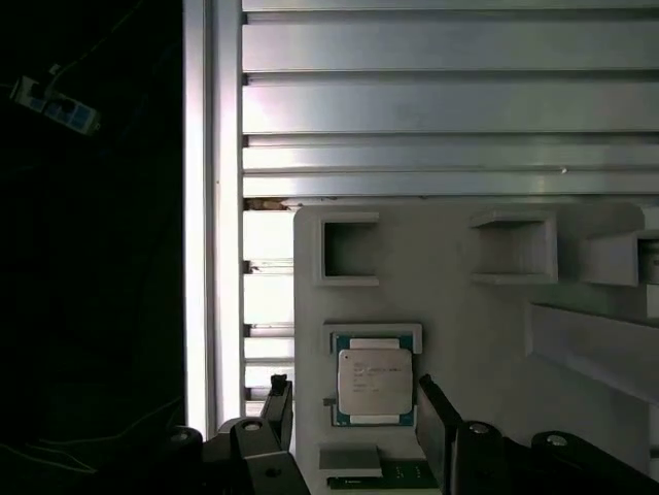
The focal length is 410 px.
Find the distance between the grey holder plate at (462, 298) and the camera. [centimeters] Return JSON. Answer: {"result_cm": 24.9}
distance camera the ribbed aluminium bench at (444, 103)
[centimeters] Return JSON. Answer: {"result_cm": 25.7}
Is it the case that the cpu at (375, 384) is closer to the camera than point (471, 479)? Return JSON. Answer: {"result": false}
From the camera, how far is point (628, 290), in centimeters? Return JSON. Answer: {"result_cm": 25.0}
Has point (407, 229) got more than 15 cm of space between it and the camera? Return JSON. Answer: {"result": true}
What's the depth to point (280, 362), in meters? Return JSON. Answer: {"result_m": 0.257}
